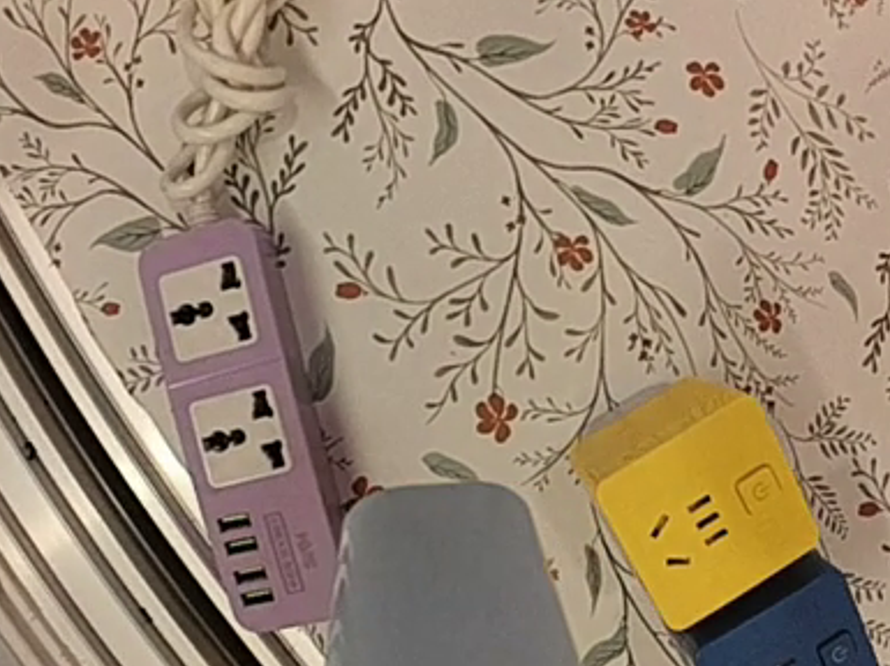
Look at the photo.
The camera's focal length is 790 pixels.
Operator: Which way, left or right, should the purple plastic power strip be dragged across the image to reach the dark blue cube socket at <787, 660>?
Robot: Right
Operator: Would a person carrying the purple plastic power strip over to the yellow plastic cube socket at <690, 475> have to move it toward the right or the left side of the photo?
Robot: Right
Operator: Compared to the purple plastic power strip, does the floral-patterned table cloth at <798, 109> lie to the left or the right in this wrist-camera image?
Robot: Right
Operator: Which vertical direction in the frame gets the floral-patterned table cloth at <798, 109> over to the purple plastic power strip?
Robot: Down
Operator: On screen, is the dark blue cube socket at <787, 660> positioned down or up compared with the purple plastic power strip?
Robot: Down
